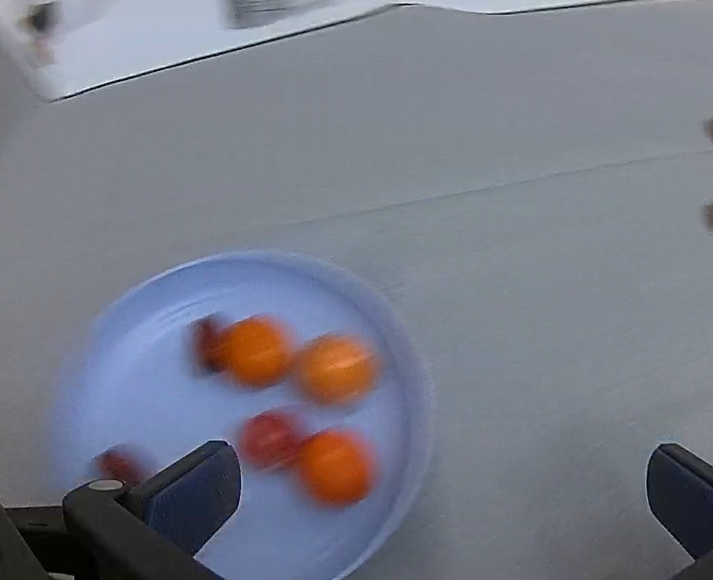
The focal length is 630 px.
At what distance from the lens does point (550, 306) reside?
344 mm

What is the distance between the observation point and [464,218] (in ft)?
1.265

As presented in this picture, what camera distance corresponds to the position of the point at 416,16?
0.507 m

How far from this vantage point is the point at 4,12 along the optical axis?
1.399ft

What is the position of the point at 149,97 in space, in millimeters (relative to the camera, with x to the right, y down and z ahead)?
(-172, -155, 479)

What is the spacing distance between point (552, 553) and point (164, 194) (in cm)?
32.9

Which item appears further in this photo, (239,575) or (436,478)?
(436,478)

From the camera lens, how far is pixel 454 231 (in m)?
0.381

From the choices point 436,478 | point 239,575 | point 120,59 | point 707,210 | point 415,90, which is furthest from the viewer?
point 120,59

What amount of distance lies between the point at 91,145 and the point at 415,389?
32.0cm

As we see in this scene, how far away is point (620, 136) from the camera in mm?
417

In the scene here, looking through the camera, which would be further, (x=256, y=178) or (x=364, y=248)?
(x=256, y=178)

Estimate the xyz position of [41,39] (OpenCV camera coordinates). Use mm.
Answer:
(-290, -221, 484)

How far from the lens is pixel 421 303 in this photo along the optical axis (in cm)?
35.4

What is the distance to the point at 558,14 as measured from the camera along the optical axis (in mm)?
506

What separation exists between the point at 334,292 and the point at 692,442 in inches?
8.14

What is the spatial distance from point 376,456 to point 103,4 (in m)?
0.489
